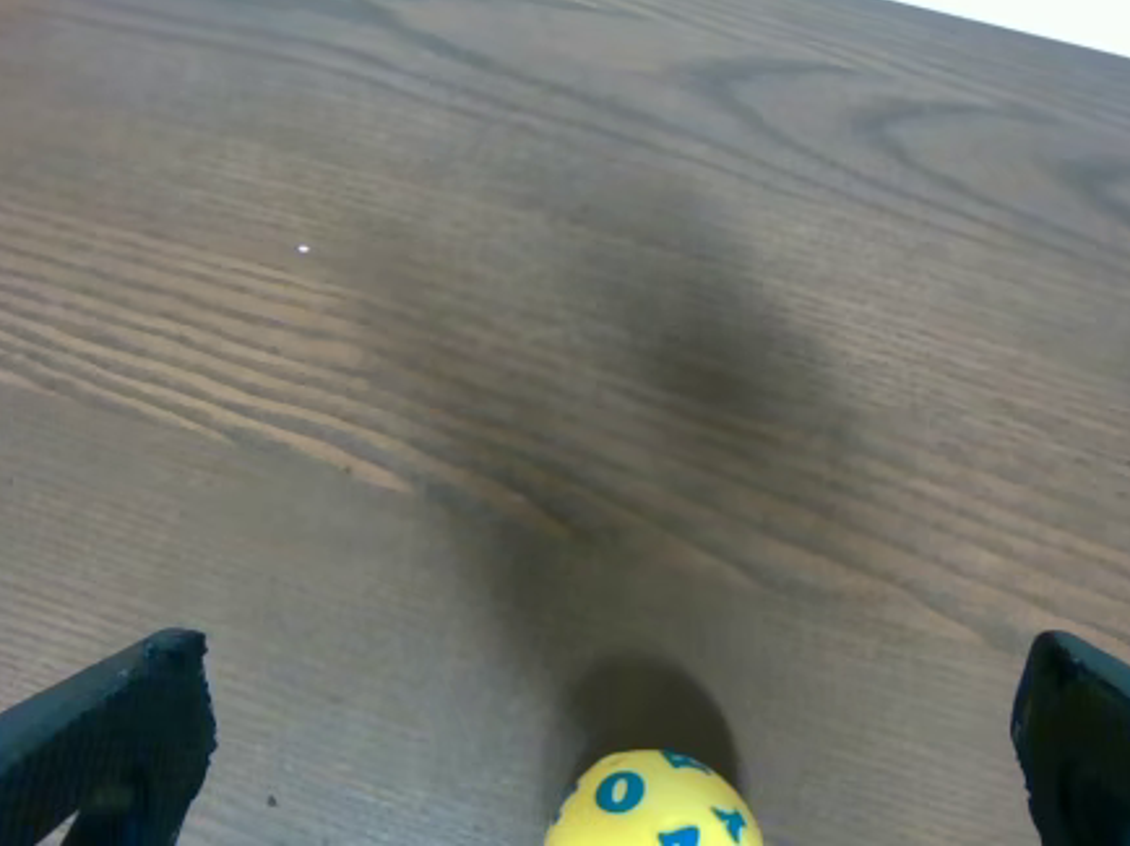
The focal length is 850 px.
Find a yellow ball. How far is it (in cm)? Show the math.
Location: (652, 797)
Opposite edges: (566, 797), (740, 797)
Size in the image = 740 - 566 = 174 px
Actual size ≈ 5.1 cm
Depth = focal length · actual size / size in the image = 850 · 5.1 / 174 = 24.9 cm
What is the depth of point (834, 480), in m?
0.341
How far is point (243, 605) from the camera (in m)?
0.298
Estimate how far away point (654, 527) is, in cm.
32.6
